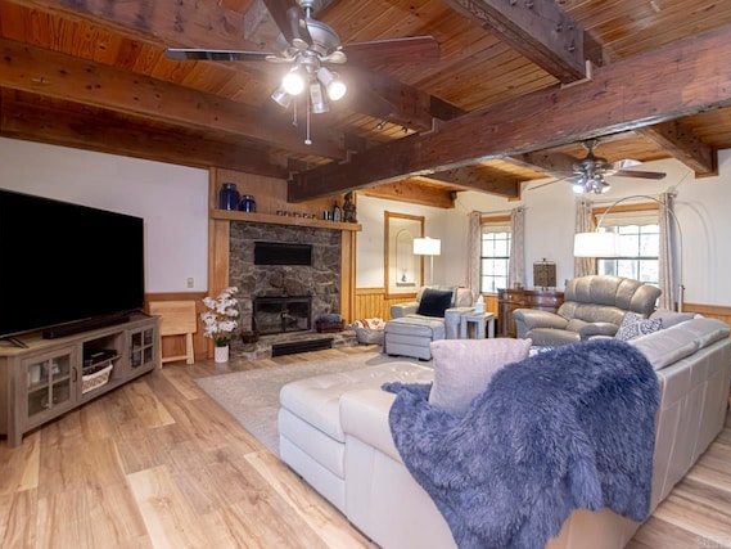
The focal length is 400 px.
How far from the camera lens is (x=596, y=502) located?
1.24m

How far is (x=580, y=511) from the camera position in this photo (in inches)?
56.7

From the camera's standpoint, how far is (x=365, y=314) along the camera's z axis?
22.7ft

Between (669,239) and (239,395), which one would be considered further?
(669,239)

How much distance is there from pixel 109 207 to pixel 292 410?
3.46 metres

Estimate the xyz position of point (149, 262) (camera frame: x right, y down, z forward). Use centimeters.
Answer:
(-257, -14, 459)

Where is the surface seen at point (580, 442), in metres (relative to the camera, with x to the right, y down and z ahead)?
(0.67, 0.53, 1.27)

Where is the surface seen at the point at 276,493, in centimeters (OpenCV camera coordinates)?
(-49, 120, 216)

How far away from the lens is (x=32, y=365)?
9.01 ft

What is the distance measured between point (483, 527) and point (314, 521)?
1027 millimetres

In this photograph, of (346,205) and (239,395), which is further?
(346,205)

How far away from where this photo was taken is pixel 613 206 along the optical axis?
589 centimetres

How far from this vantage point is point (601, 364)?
4.83ft

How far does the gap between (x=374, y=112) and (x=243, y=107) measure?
1400 mm

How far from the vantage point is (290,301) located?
19.1 feet

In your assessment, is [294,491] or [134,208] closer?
[294,491]

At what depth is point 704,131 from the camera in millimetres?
4422

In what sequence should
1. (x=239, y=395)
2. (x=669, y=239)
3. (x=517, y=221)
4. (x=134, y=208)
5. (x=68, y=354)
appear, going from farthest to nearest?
1. (x=517, y=221)
2. (x=669, y=239)
3. (x=134, y=208)
4. (x=239, y=395)
5. (x=68, y=354)

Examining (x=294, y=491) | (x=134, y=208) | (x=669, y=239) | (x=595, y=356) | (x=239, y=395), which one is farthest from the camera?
(x=669, y=239)

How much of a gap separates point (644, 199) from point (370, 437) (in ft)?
18.7

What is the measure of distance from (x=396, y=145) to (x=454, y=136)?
0.73 m

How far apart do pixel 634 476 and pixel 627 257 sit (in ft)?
17.4

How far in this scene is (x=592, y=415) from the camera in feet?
4.50
